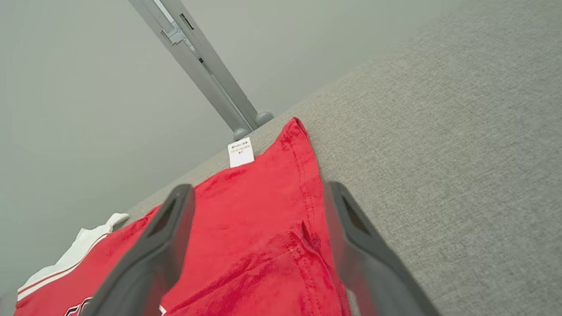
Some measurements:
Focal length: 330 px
viewer distance to point (66,216)	69 cm.
est. distance point (21,223) to point (81,216)	15 cm.
farther object (point (51,59) | point (81,216))	Point (81,216).
sensor-to-point (54,190) distance	65 cm.
point (14,45) depth estimate	50 cm.
range to point (21,223)	69 cm.
point (51,59)–point (66,216) distance	36 cm.
